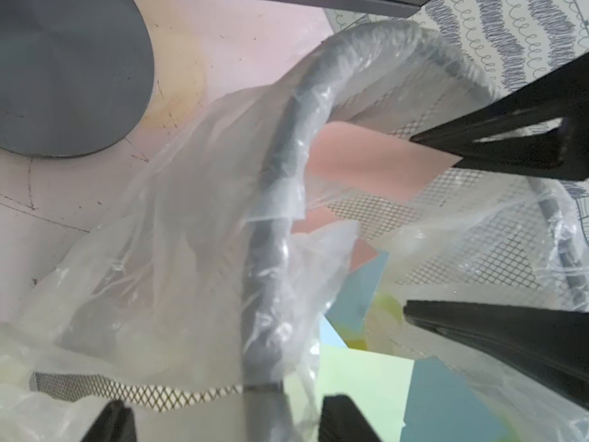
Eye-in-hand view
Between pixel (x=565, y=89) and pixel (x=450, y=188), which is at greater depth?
It's pixel (x=450, y=188).

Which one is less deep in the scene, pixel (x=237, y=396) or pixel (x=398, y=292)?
Pixel (x=237, y=396) is the nearer one.

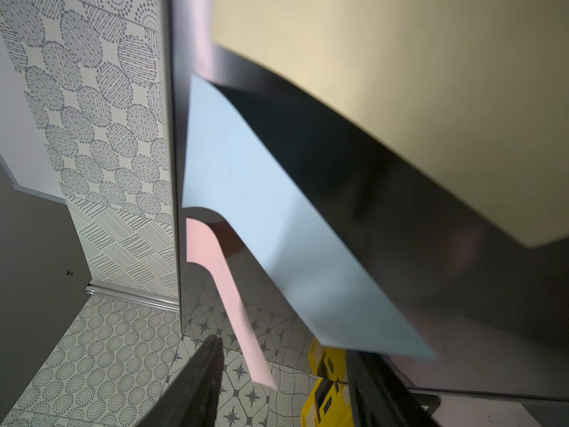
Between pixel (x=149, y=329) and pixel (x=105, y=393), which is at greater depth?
It's pixel (x=149, y=329).

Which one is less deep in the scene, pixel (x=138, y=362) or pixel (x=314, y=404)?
Pixel (x=314, y=404) is the nearer one.

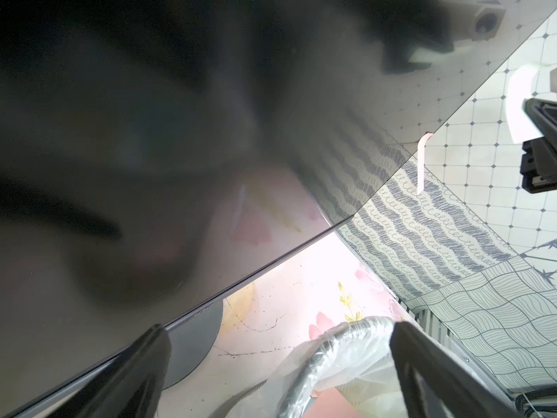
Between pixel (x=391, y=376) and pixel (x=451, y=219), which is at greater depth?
It's pixel (x=451, y=219).

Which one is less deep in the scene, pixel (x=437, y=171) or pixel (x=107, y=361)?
Pixel (x=107, y=361) is the nearer one.

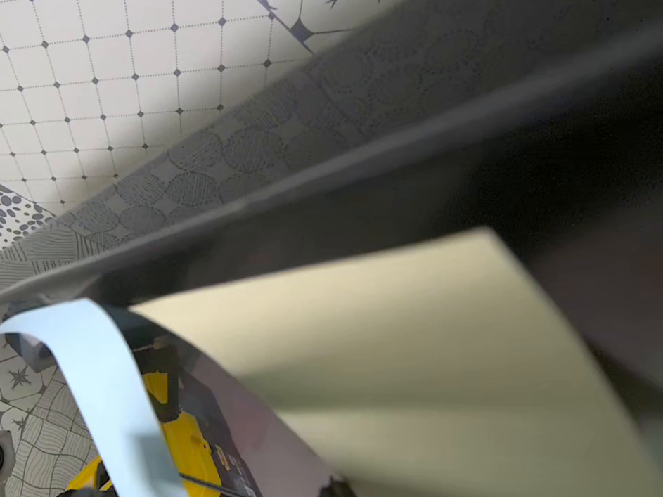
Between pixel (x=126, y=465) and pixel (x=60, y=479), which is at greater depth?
It's pixel (x=60, y=479).

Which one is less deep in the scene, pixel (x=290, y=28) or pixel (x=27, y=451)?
Pixel (x=290, y=28) is the nearer one.

